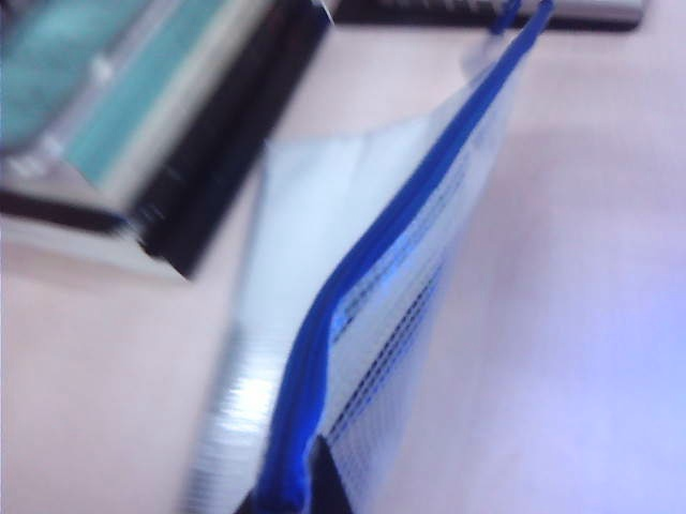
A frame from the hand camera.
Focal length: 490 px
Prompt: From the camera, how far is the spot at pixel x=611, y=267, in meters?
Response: 0.287 meters

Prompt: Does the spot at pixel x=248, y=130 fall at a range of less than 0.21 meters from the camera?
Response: No

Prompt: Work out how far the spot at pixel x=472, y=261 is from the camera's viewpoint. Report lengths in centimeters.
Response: 30.5 centimeters

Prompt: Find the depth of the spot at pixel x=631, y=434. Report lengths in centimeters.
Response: 24.0 centimeters

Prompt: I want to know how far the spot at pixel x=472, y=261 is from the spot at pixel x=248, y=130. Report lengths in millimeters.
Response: 200 millimeters

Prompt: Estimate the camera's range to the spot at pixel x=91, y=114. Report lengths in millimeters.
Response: 297 millimeters

